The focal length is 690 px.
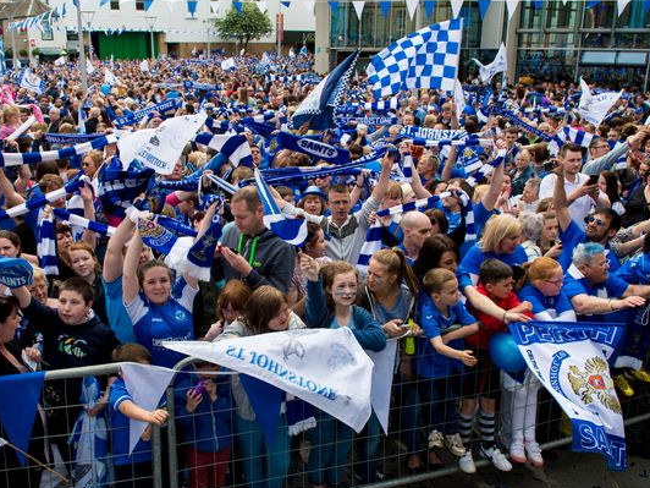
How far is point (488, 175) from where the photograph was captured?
315 inches

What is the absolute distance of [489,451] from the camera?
4.69 meters

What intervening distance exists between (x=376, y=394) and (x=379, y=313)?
0.62 m

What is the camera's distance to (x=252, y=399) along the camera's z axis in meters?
3.77

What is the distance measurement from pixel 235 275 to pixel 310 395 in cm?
160

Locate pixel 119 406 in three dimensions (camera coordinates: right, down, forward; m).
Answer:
(-1.06, 0.84, 3.49)

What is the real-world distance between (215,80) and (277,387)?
26.1m

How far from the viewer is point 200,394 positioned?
3.71 meters

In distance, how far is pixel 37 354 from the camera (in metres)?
3.98

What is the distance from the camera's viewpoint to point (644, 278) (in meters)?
5.17

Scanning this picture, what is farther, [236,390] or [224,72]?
[224,72]

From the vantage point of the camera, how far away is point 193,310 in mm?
4941

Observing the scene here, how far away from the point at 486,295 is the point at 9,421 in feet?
9.75

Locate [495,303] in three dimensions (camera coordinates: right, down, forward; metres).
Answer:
(1.09, 0.39, 4.57)

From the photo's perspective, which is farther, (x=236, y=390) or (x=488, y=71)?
(x=488, y=71)

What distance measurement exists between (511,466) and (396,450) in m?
0.76

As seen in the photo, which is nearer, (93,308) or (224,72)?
(93,308)

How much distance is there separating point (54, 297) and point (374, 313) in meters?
2.48

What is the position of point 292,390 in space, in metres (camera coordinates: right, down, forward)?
(-0.17, 0.78, 3.67)

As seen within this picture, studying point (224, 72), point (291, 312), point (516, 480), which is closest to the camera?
point (291, 312)

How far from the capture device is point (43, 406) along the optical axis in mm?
3723

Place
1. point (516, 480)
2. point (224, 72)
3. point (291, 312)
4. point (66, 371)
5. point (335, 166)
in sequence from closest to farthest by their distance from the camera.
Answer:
1. point (66, 371)
2. point (291, 312)
3. point (516, 480)
4. point (335, 166)
5. point (224, 72)

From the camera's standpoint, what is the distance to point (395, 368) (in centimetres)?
437
